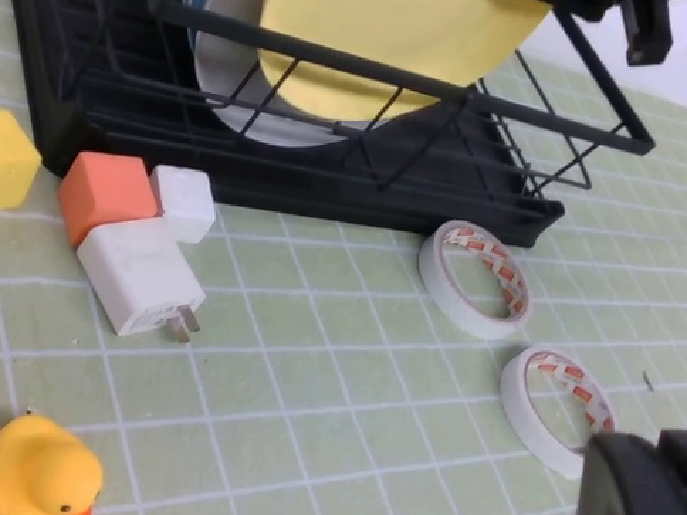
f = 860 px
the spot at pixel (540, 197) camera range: 0.692 meters
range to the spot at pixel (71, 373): 0.398 meters
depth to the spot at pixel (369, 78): 0.480 meters
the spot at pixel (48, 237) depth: 0.437 meters
